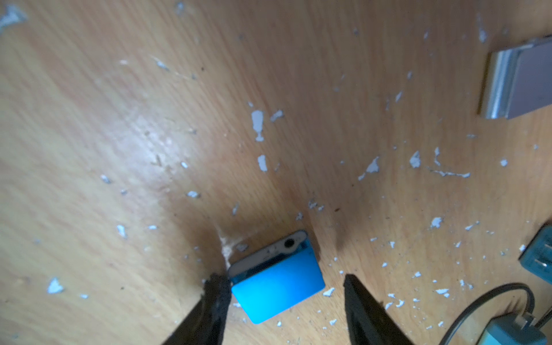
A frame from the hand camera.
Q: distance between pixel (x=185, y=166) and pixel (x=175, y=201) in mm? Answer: 15 mm.
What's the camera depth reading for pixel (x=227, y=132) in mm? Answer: 72 mm.
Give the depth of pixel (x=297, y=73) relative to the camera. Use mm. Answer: 72 mm.
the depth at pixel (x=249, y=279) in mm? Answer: 87 mm.
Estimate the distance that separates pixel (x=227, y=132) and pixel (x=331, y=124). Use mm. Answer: 43 mm.
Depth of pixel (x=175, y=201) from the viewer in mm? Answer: 77 mm.
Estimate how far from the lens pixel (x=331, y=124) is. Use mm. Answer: 82 mm.
